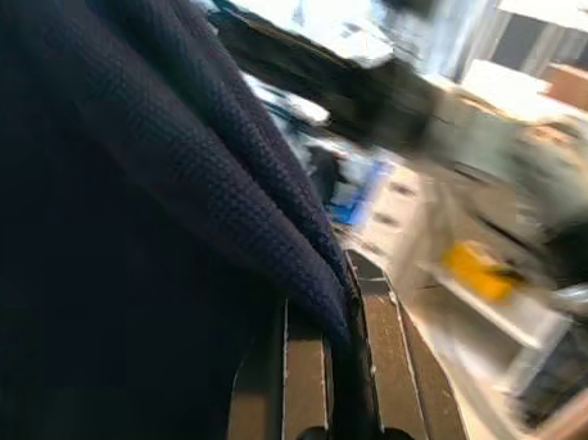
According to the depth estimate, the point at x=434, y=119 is 28cm from the camera.
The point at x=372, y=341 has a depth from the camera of 7cm.
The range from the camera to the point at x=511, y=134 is 28cm.
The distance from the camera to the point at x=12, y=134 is 9cm.
